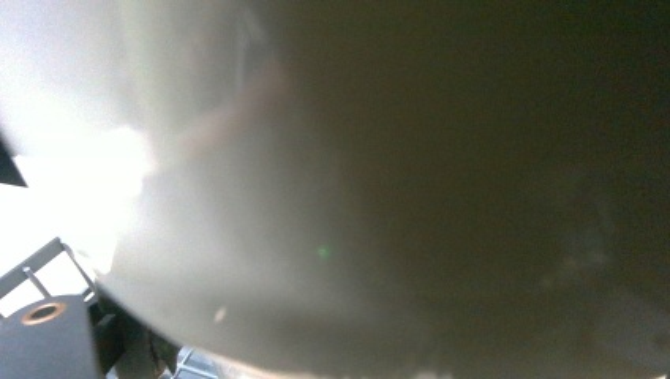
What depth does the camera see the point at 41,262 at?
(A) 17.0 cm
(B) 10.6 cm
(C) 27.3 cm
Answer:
(A)
